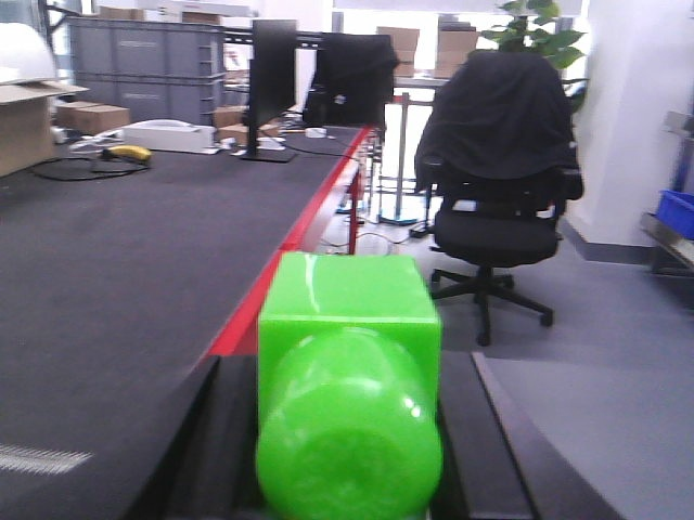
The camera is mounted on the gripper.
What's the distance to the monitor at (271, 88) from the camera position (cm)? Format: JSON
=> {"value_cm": 170}
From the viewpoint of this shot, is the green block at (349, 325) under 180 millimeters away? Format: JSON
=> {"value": true}
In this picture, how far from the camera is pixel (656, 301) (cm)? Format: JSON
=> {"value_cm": 253}
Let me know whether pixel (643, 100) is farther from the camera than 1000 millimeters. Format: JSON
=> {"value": true}
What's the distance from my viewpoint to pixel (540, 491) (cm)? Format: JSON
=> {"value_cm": 8}
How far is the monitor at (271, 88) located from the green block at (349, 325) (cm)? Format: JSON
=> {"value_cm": 169}
